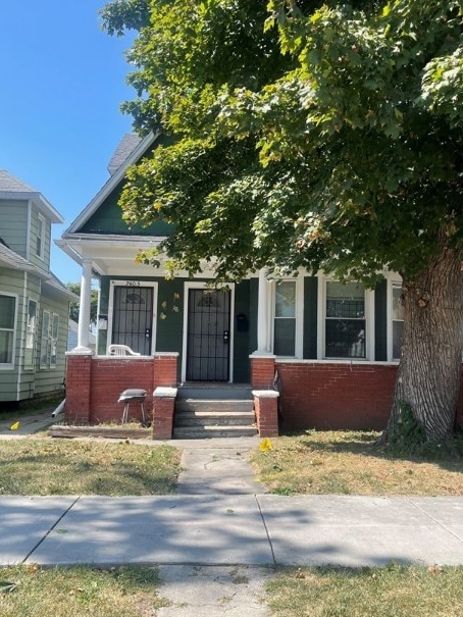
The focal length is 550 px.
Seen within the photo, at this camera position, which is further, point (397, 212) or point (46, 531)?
point (397, 212)

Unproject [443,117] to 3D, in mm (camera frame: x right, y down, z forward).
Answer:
(2132, -1921, 5548)

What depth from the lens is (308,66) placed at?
476 centimetres

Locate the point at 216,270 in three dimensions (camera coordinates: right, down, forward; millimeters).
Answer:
(-249, -639, 9376)

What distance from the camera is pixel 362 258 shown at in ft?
21.7

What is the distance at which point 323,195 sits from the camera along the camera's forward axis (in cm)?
591

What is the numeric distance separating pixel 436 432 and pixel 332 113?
189 inches

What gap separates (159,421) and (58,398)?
1017cm

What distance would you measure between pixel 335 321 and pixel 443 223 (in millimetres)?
5390

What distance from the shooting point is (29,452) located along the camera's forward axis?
25.1 feet

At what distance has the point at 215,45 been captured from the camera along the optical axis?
24.6 feet

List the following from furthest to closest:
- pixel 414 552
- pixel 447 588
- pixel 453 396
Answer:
pixel 453 396 > pixel 414 552 > pixel 447 588

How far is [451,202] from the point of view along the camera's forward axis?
6483 mm

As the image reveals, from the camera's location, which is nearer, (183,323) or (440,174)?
(440,174)

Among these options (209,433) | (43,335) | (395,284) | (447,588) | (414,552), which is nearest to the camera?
(447,588)

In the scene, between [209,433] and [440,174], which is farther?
[209,433]

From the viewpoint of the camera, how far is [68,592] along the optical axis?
3.33 metres

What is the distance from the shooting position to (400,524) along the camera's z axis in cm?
471

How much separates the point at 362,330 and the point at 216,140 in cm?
557

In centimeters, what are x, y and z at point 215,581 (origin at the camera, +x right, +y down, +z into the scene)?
(-10, 178, 361)

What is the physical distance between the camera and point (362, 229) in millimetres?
6491

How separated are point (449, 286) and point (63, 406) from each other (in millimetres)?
7683

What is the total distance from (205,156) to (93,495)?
5.34 metres
